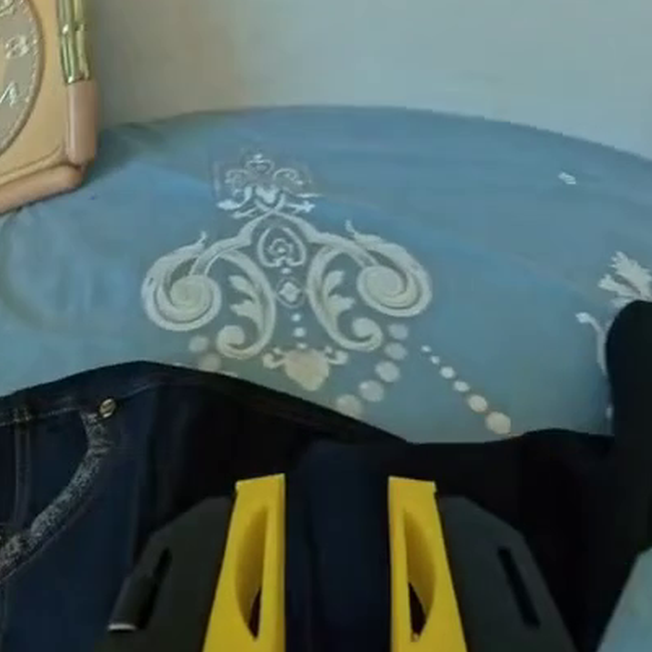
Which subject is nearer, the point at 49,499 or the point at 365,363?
the point at 49,499

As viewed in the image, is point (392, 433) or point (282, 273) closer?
point (392, 433)

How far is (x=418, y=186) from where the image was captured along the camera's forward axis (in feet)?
1.489

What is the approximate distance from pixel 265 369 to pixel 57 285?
199 mm

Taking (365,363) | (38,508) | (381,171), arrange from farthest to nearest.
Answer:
(381,171), (365,363), (38,508)

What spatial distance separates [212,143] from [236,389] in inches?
12.66

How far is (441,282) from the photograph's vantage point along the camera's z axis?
0.372 meters

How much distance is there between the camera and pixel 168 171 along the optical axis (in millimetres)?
451

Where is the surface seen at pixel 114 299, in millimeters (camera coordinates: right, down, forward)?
(-161, -28, 343)

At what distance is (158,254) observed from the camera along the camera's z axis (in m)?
0.375

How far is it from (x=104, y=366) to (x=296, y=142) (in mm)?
315

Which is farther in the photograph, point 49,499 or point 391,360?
point 391,360

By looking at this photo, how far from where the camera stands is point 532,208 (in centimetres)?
45.5

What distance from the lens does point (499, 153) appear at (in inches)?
20.44

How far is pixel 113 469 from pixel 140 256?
194mm

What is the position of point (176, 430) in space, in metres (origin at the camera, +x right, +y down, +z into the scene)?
(-0.089, 0.057, 0.258)

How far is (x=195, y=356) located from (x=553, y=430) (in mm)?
248

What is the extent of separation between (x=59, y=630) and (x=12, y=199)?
420mm

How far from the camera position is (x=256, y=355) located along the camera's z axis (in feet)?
1.029

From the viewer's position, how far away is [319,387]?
0.983ft

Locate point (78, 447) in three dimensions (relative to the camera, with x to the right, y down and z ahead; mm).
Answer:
(-152, 65, 251)

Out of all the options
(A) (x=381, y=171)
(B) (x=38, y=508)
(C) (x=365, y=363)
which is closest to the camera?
(B) (x=38, y=508)

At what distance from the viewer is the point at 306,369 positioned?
30.8 cm
